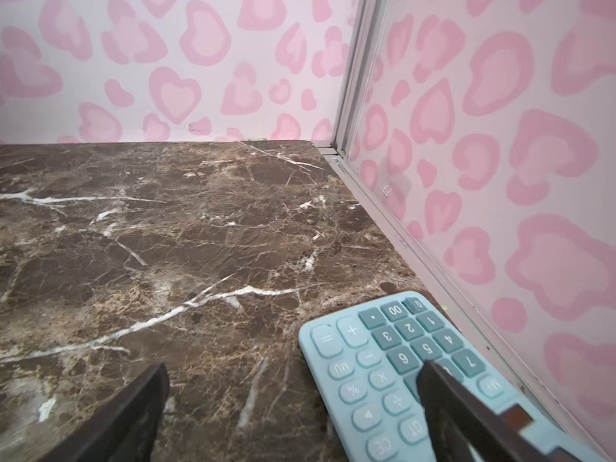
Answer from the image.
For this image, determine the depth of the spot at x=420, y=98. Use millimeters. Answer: 376 mm
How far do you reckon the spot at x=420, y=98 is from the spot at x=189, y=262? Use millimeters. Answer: 364 mm
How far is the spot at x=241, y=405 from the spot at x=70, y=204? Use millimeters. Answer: 269 mm
